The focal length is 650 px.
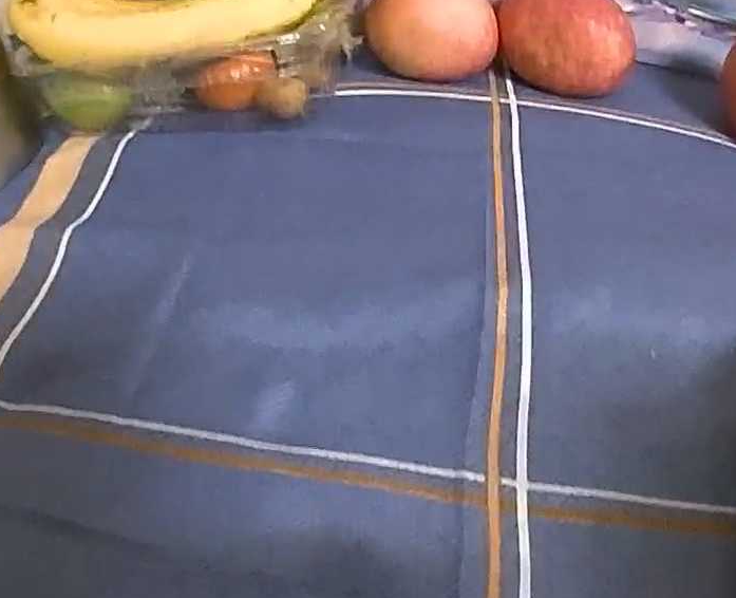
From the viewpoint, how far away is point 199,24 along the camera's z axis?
294 mm

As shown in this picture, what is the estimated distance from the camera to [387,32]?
0.336 m

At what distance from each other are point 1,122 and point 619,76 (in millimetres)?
337

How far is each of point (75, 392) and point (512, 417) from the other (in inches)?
6.15

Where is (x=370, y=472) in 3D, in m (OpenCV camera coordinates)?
(0.001, 0.054, 0.197)

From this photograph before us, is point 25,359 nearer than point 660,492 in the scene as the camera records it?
No

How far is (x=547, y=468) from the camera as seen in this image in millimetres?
197

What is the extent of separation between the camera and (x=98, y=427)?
0.209 m

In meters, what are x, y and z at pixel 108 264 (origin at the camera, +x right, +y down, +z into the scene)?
(-0.110, -0.018, 0.264)

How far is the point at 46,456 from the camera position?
0.660 ft

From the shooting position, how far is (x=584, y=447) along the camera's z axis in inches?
7.95

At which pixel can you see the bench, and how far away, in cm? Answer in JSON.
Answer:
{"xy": [242, 362], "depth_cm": 22.6}

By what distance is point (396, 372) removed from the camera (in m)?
0.222

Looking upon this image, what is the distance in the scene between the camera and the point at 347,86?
1.156ft

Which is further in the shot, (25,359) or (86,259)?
(86,259)

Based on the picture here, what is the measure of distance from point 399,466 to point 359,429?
0.061 ft

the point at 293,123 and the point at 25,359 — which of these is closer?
the point at 25,359

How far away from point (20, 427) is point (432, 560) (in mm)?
155
